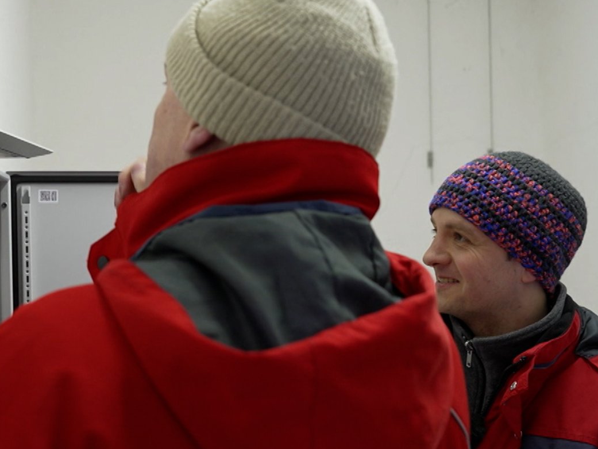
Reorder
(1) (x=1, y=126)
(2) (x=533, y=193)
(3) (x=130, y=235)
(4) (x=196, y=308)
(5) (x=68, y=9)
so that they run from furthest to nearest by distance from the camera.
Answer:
1. (5) (x=68, y=9)
2. (1) (x=1, y=126)
3. (2) (x=533, y=193)
4. (3) (x=130, y=235)
5. (4) (x=196, y=308)

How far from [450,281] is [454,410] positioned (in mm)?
589

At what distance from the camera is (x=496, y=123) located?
409 centimetres

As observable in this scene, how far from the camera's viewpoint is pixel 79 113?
374 cm

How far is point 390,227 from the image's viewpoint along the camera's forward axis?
13.0 feet

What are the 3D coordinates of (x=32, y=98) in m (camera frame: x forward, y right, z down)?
(3.62, -1.32, -0.62)

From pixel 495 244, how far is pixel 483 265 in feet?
0.14

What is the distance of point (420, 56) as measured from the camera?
404cm

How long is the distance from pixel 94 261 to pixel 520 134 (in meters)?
3.56

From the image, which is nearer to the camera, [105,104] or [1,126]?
[1,126]

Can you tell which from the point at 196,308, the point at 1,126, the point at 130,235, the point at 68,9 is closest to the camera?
the point at 196,308

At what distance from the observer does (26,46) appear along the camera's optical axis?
345 cm

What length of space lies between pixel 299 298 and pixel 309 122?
149 mm

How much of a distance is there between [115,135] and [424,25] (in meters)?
1.71

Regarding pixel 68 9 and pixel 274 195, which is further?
pixel 68 9

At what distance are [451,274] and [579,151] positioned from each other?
8.77 feet

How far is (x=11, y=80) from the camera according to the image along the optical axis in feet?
9.88

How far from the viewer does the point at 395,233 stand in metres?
3.97

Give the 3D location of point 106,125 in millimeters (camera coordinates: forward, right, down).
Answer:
(3766, -980, -504)

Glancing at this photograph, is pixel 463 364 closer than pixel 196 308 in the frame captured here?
No

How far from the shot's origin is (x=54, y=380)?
1.68 ft

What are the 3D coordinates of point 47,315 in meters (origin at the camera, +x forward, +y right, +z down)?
(0.54, -0.19, 0.07)

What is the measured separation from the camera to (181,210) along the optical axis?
636 millimetres
